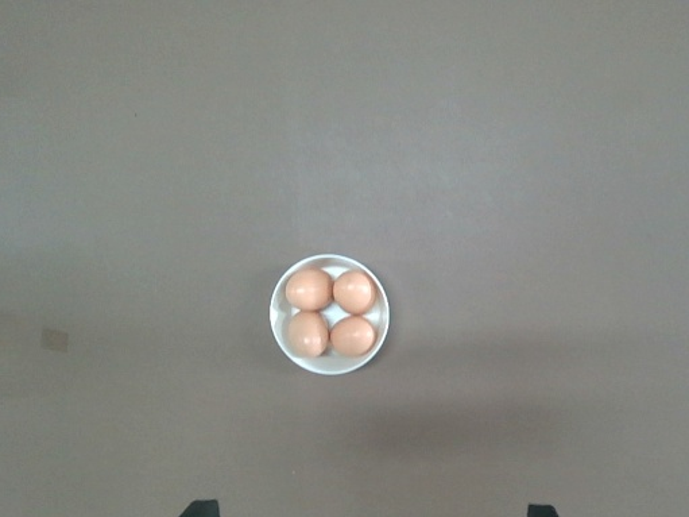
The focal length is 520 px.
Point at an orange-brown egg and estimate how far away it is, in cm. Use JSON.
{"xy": [353, 336], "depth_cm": 52.3}
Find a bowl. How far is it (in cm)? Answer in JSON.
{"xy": [331, 363], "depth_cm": 53.8}
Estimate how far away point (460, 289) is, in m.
0.56
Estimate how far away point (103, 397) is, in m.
0.58
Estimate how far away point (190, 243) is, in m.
0.56
